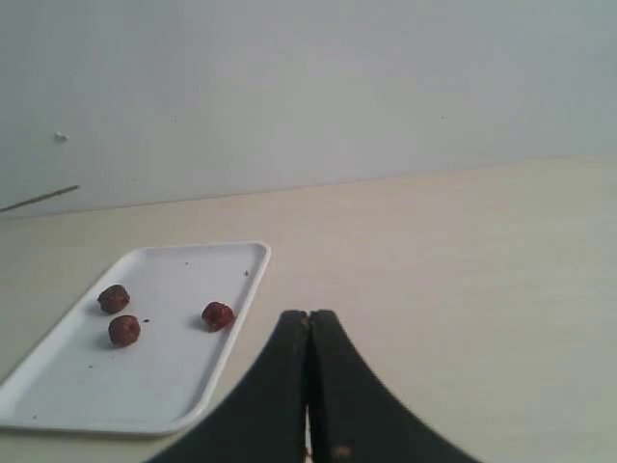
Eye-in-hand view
Operator: How much distance separates the camera from the tray at (165,381)? Report lengths in centimetres. Format: JSON
Robot: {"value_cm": 39.5}
Operator: what depth is the spot at (28,207) at
Report lengths in centimetres. Format: JSON
Robot: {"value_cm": 78.2}
Operator: Which is at a greater distance from the camera, the spot at (512,400) or the dates at (125,331)? Format: JSON
Robot: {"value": "dates at (125,331)"}
Operator: distance from the dates at (125,331) to the tray at (165,381)? Report lengths in centimetres. Format: JSON
Robot: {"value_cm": 7.2}
